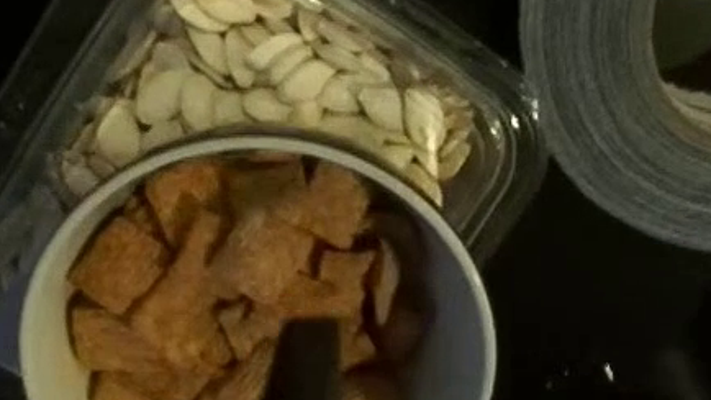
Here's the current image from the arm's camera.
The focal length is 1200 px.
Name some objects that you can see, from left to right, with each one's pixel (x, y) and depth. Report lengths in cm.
brown cereal piece: [102, 340]; 29.9 cm
brown cereal piece: [125, 259]; 29.0 cm
brown cereal piece: [176, 194]; 29.3 cm
brown cereal piece: [177, 317]; 29.7 cm
brown cereal piece: [246, 325]; 30.0 cm
brown cereal piece: [262, 254]; 28.9 cm
brown cereal piece: [335, 202]; 30.1 cm
brown cereal piece: [400, 336]; 32.1 cm

